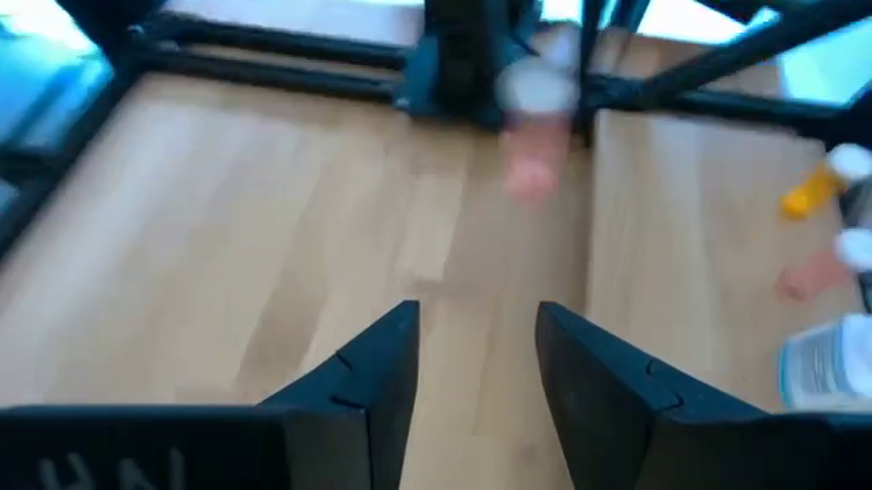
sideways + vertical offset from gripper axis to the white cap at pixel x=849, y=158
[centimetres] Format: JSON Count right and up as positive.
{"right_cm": 28.2, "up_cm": 0.9}
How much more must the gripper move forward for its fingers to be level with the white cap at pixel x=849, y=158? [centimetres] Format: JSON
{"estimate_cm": 22.0}
